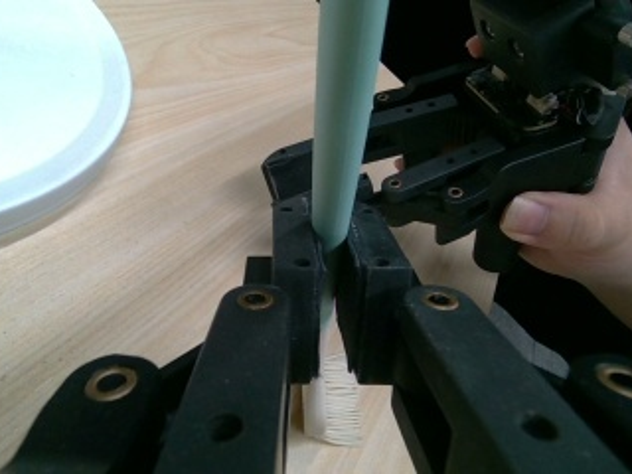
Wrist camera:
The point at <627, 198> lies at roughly 20 centimetres from the camera.
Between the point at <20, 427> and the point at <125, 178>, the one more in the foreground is the point at <20, 427>.
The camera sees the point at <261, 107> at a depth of 28 centimetres.
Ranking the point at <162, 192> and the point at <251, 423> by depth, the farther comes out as the point at <162, 192>.
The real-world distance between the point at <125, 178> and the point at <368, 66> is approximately 15 centimetres.
